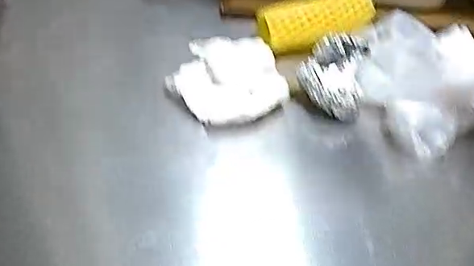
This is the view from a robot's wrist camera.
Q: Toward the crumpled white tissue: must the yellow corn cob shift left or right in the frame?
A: left
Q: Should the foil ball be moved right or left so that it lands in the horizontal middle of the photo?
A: left
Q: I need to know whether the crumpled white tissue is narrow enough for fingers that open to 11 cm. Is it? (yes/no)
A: Yes.
